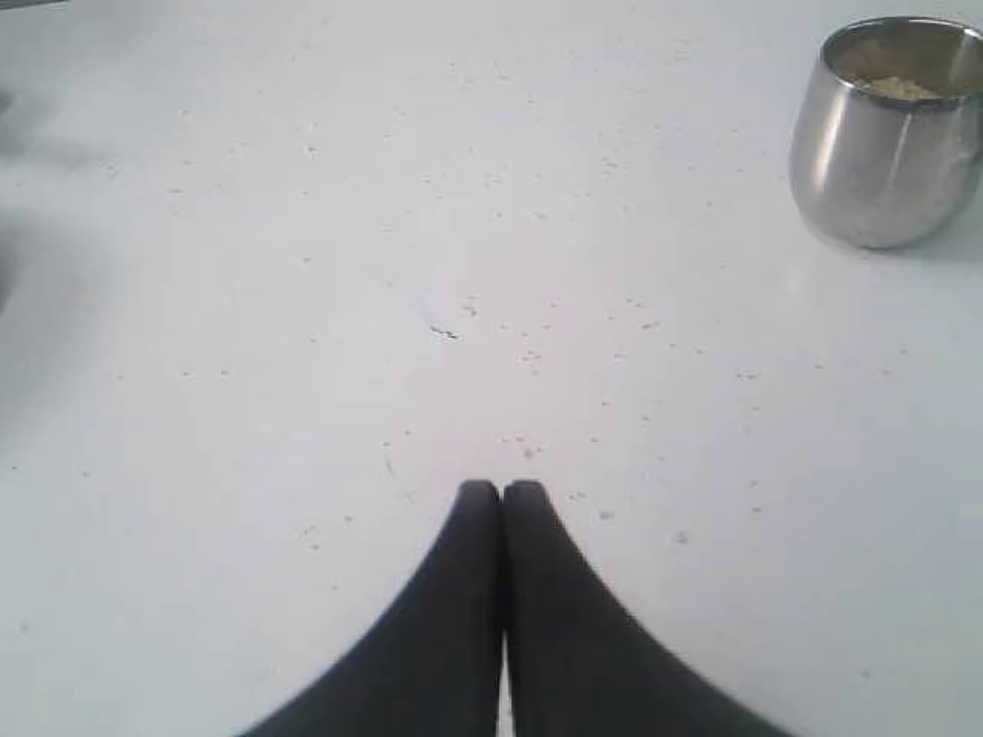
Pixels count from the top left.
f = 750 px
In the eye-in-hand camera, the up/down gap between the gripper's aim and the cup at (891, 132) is 0.043 m up.
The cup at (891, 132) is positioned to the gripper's right.
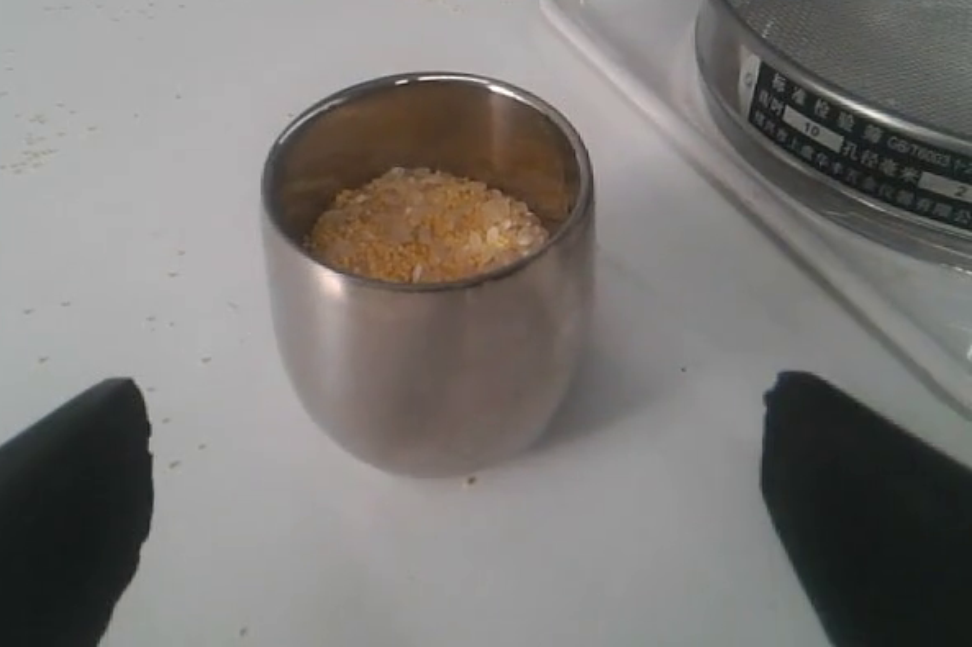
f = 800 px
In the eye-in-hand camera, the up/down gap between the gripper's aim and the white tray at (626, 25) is 0.028 m up.
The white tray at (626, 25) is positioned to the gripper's right.
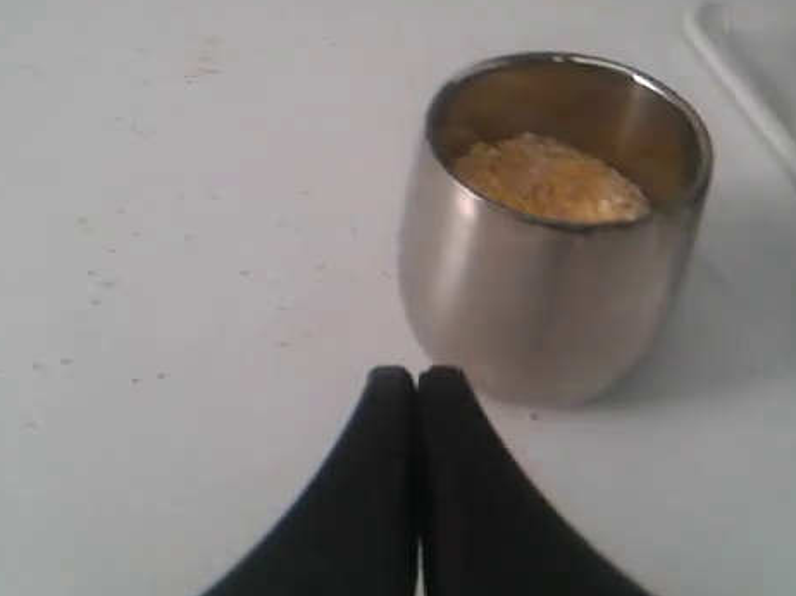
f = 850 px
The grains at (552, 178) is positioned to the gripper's right.
